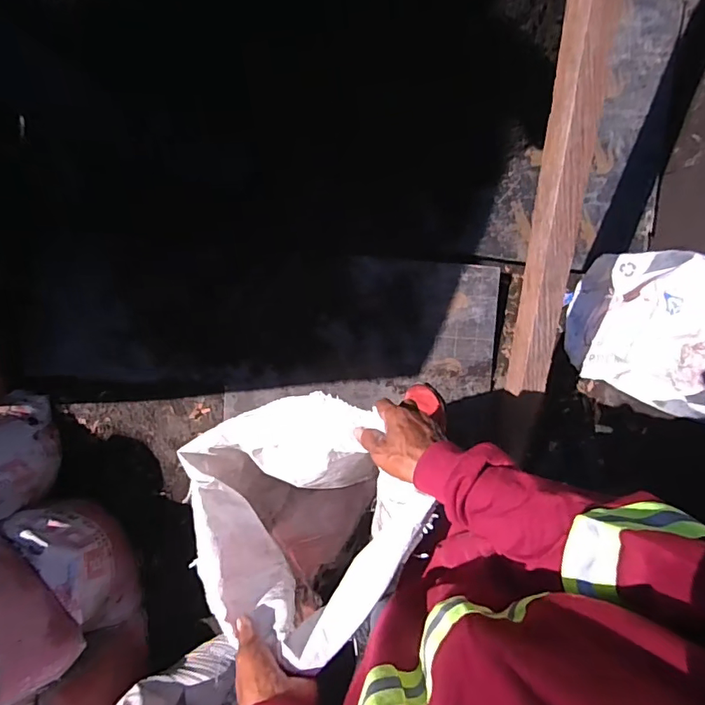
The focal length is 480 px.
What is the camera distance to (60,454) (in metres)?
1.269

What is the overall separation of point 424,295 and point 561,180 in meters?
0.500

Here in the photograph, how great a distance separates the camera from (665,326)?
123.0cm

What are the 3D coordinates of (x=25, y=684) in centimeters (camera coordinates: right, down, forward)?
(-62.1, 62.9, 90.2)

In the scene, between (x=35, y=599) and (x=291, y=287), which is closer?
(x=35, y=599)

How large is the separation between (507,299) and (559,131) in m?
0.579

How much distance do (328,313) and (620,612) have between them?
3.382 ft

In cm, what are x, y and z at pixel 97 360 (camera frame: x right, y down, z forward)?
(-68.8, 2.0, 128.3)

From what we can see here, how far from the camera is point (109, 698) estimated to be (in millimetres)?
1126

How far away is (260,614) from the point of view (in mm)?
561

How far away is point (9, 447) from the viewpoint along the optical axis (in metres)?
1.133

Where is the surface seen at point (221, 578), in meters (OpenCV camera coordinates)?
(-0.154, 0.266, 0.560)

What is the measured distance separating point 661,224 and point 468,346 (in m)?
0.625

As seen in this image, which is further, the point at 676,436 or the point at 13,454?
the point at 676,436

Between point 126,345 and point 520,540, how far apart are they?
1150 mm

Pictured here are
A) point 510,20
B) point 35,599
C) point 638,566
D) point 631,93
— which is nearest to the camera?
point 638,566

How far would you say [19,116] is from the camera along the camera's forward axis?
1.119 m

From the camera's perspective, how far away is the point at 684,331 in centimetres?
122.1

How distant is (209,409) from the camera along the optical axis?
1.280m

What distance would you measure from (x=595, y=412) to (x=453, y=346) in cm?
41.9

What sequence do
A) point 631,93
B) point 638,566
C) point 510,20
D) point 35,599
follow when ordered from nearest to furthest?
point 638,566
point 35,599
point 510,20
point 631,93

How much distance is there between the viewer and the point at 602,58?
70.0cm

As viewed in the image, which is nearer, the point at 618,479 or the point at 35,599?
the point at 35,599
